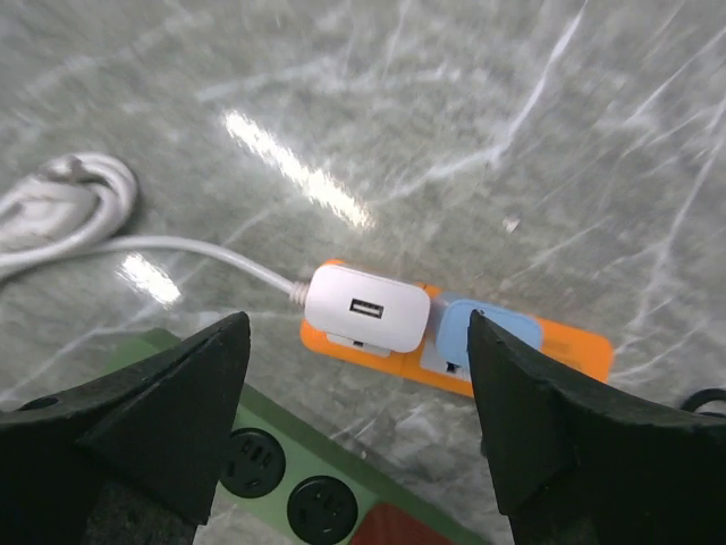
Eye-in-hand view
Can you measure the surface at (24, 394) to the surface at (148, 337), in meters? 0.096 meters
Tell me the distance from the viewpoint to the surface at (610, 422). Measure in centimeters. 6.2 centimeters
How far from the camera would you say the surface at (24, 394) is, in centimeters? 26.2 centimeters
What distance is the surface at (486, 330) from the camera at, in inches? 5.0 inches
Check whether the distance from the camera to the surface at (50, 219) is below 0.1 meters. no
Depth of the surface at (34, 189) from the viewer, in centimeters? 22.6 centimeters
